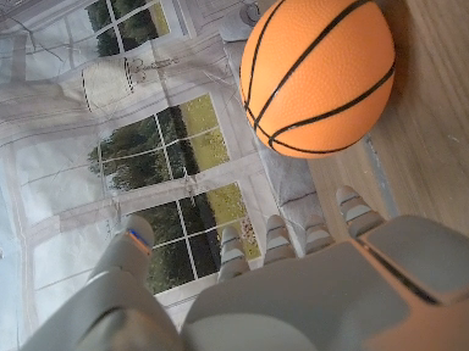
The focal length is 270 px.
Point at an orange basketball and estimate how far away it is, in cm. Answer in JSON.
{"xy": [315, 72], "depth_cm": 16.4}
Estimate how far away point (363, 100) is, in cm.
17.2
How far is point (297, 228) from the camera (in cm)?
51.9
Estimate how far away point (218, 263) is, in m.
0.495
